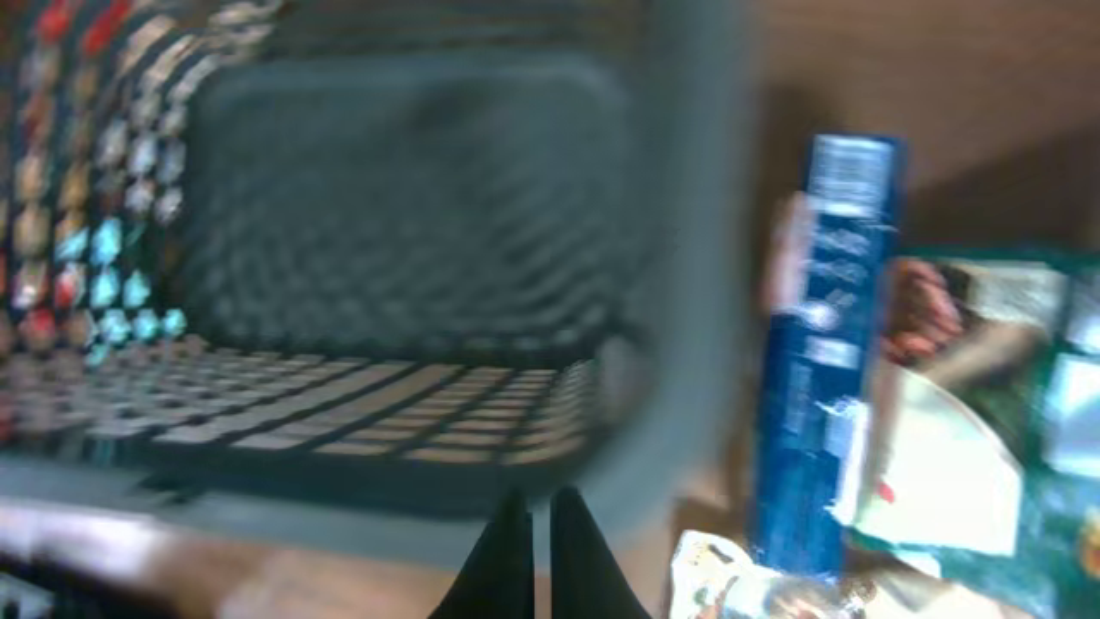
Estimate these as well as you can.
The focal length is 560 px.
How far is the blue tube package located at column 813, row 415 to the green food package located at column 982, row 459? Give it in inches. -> 3.5
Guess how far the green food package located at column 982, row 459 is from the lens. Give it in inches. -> 12.1
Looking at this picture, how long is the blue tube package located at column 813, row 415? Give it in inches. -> 10.4
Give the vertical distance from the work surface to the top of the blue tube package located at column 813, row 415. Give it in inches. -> 2.9
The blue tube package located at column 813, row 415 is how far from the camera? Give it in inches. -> 13.0
